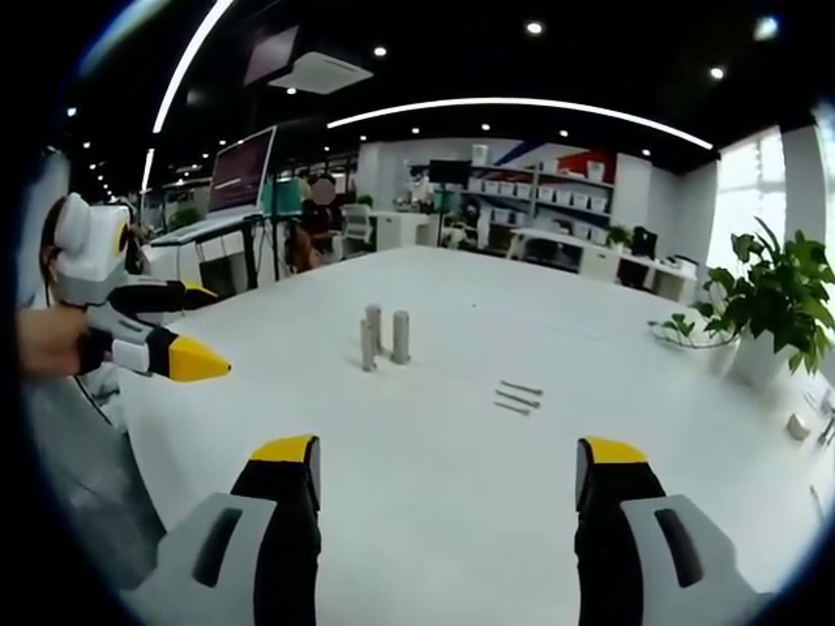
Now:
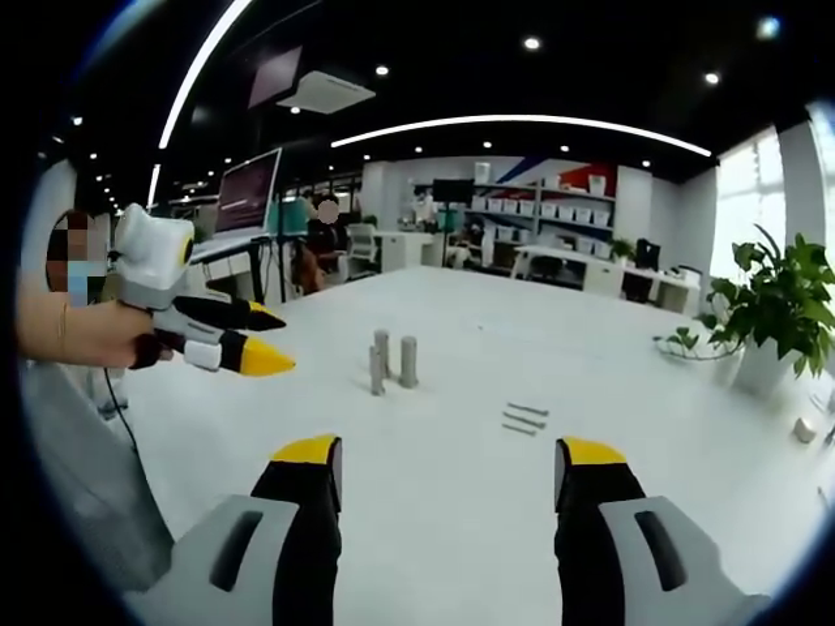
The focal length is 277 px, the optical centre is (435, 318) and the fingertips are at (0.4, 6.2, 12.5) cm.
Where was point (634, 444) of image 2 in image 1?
[633, 428]
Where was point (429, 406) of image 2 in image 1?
[422, 382]
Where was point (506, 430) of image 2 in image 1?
[499, 408]
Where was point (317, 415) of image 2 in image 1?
[307, 395]
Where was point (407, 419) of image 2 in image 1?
[399, 395]
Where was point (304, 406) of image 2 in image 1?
[294, 384]
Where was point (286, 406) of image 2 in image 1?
[275, 385]
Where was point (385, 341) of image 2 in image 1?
[377, 315]
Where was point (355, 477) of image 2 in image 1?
[341, 460]
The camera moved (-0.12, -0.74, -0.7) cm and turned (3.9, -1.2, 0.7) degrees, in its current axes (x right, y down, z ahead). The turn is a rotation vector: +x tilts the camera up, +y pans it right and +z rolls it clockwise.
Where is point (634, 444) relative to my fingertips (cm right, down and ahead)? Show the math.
In image 1: (633, 428)
Lens distortion: too large to triangulate
Depth by eye ≈ 23.6 cm
Right of the camera ≈ 23.3 cm
Down from the camera ≈ 14.7 cm
Offset = (right, down, depth) − fingertips = (23.3, 14.7, 23.6) − (0.4, 6.2, 12.5) = (22.9, 8.5, 11.1) cm
Between the fingers? no
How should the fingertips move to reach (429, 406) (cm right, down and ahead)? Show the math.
In image 1: (422, 382)
Lens distortion: small
Corrected for the turn = (422, 382) rotated by (-3.9, 1.2, -0.7) degrees = (429, 402)
Parallax in y = 402 − 406 = -4 px, too small to triangulate
Depth by eye ≈ 31.7 cm
Right of the camera ≈ -0.6 cm
Down from the camera ≈ 10.4 cm
Offset = (right, down, depth) − fingertips = (-0.6, 10.4, 31.7) − (0.4, 6.2, 12.5) = (-1.0, 4.2, 19.2) cm
Between the fingers? no
